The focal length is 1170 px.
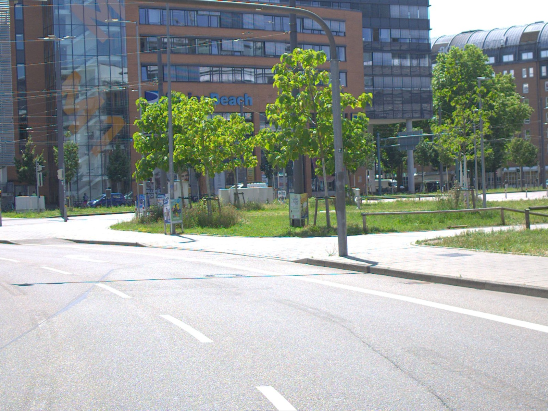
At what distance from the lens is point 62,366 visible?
10.8m

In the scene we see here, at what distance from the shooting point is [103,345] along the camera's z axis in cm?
1225

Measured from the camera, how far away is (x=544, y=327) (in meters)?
13.3

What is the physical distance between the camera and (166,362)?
432 inches

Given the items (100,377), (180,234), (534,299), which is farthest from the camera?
(180,234)

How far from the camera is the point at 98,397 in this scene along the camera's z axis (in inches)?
359

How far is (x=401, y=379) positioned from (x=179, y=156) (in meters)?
42.3

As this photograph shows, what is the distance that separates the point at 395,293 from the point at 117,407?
10335 millimetres

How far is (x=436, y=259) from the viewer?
24.0 m

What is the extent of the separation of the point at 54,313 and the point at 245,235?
2307 cm

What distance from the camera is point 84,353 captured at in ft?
38.0

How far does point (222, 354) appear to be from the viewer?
11.4 meters

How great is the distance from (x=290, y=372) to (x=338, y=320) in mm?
4513

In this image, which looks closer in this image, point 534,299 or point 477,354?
point 477,354

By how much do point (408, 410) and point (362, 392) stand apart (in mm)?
791

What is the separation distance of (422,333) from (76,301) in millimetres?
6413

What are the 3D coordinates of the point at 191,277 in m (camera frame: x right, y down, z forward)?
(-1.58, 1.37, 22.46)

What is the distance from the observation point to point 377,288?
64.0 feet

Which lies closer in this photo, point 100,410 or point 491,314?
point 100,410

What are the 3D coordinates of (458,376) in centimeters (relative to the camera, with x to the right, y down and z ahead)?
(156, 144, 997)

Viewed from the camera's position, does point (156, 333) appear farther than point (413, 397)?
Yes

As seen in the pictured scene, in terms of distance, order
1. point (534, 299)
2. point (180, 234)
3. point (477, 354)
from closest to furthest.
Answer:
point (477, 354), point (534, 299), point (180, 234)

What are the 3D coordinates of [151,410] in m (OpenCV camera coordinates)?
(-0.89, 1.47, 8.48)
